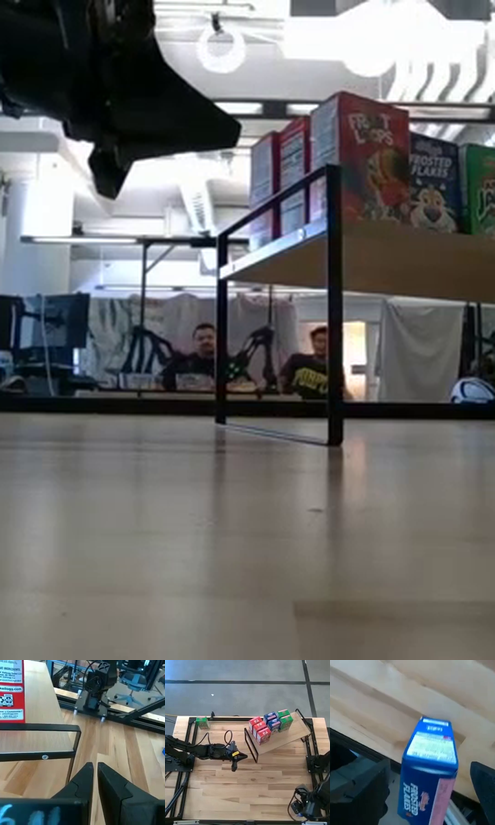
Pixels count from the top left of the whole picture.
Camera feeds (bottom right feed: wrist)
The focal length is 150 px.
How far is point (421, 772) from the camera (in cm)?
10.7
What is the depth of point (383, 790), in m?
0.092
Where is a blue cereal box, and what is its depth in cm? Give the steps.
Location: (431, 761)
Opposite edges: (401, 768), (457, 775)
Size in the image = √((457 − 401)² + (775 − 768)²) = 56 px
Physical size ≈ 4.1 cm
Depth = focal length × physical size / size in the image = 150 × 4.1 / 56 = 11.0 cm
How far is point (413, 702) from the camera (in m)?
0.211
